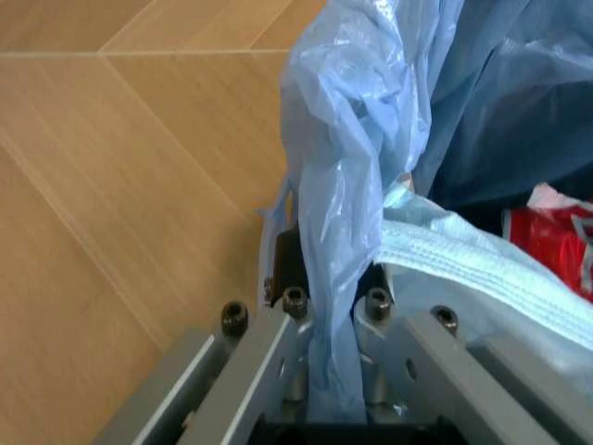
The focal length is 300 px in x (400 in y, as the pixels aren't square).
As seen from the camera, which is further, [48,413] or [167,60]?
[167,60]

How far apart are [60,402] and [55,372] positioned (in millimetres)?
25

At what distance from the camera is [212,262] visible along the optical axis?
0.361 m

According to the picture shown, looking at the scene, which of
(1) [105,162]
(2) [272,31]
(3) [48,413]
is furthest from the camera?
(2) [272,31]

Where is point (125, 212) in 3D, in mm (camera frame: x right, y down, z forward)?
(-206, -10, 365)

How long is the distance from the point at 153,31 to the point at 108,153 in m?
0.152

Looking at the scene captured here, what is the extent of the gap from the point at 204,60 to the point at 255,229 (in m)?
0.203

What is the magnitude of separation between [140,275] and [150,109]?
169 millimetres

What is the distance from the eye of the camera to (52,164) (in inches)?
14.59

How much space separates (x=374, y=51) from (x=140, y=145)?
35.4 centimetres

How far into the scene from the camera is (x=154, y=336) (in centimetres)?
33.8

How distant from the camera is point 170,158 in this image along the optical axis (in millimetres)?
387

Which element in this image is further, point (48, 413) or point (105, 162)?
point (105, 162)

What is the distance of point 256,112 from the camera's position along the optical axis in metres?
0.413

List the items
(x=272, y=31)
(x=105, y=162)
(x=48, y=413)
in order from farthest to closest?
(x=272, y=31)
(x=105, y=162)
(x=48, y=413)

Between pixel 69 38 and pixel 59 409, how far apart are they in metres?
0.364

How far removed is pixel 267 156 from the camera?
0.399m

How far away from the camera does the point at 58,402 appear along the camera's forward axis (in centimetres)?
31.2

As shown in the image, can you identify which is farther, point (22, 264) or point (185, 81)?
point (185, 81)

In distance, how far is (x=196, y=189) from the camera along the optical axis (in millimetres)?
380

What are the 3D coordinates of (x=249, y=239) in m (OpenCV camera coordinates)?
(-0.054, 0.015, 0.372)

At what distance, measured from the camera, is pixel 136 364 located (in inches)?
12.95

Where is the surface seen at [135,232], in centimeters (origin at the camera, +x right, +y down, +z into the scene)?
(-19.1, 0.8, 36.0)
